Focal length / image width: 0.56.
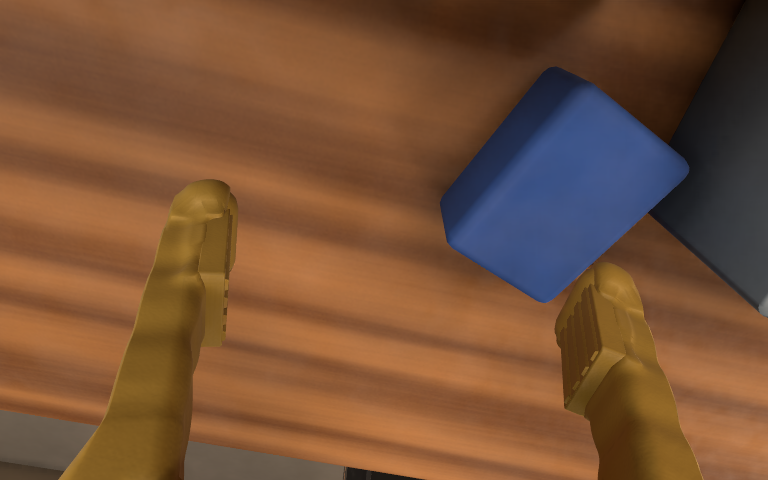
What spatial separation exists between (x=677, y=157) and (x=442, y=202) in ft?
0.288

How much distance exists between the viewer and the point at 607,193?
15.7cm

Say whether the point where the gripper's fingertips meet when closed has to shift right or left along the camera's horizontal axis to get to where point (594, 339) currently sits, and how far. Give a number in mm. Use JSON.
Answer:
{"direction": "right", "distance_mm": 44}

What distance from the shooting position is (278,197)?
208 millimetres

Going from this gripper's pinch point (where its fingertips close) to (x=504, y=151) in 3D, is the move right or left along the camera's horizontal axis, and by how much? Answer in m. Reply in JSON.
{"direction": "right", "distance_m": 0.038}

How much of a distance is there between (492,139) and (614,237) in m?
0.061

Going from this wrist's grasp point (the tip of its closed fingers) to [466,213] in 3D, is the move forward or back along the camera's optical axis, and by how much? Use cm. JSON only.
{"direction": "forward", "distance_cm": 3.2}

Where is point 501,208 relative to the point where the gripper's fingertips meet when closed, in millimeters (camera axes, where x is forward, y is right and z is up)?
(26, 36, 18)

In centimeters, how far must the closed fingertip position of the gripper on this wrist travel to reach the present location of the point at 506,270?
5.7

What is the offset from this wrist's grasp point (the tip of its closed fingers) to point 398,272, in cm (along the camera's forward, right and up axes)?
(9.2, 0.1, -1.0)

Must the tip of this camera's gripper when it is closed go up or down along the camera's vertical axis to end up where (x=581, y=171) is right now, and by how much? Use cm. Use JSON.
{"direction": "up", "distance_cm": 3.0}

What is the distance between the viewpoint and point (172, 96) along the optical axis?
0.187 m

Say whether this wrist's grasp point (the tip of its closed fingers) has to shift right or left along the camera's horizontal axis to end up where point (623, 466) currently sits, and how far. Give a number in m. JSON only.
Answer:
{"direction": "right", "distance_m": 0.038}

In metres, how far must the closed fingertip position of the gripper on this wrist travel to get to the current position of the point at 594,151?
0.076

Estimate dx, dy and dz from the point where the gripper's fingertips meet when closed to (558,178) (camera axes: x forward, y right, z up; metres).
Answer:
(0.020, 0.054, 0.028)

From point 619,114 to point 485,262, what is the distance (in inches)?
2.70

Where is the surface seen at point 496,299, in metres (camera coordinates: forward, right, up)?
(0.233, 0.059, -0.031)

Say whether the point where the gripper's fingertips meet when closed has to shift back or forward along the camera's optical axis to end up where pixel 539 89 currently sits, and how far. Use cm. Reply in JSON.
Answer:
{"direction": "forward", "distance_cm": 3.2}

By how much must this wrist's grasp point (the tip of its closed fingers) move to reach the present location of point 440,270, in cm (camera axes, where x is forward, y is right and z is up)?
(9.0, 2.2, -0.9)

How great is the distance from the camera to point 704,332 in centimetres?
24.0
